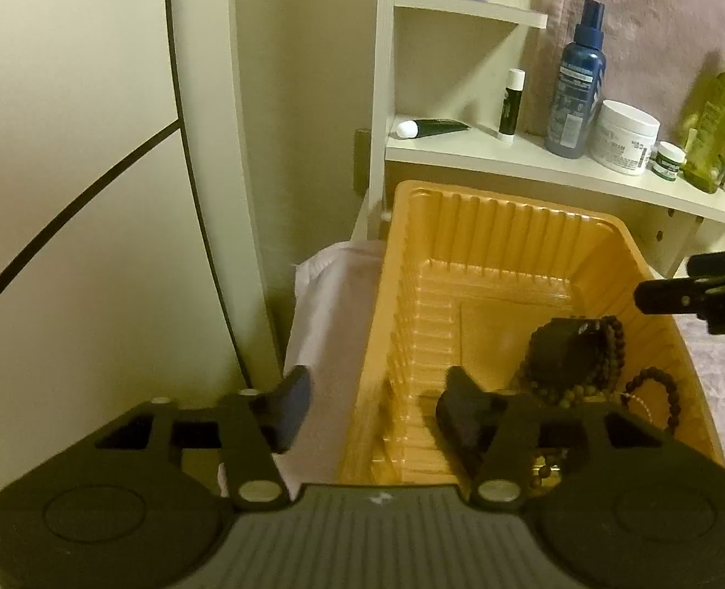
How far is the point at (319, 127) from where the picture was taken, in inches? Depth: 16.5 in.
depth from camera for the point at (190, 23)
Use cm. It's roughly 30.7 cm from the lens.
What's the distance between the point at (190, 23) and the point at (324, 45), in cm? Roughly 13.9 cm.
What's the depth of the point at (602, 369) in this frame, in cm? That's 24.0 cm.
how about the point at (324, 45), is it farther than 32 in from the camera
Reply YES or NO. NO
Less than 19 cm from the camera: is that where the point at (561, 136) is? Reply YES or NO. NO
